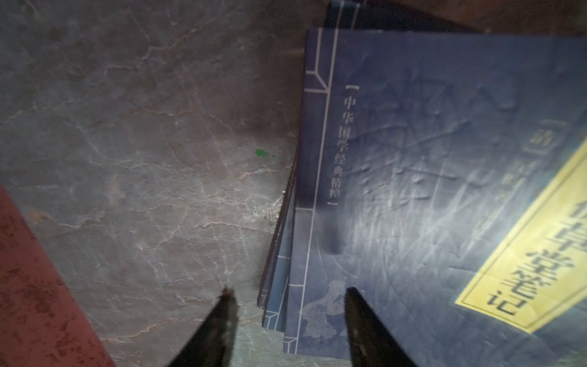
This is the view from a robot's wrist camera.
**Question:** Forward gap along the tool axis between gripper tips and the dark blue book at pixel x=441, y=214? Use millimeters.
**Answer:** 9 mm

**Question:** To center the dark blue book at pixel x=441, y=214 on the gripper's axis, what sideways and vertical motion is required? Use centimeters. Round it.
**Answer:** 6 cm to the right; 4 cm up

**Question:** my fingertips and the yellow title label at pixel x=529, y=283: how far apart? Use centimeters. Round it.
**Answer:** 10 cm

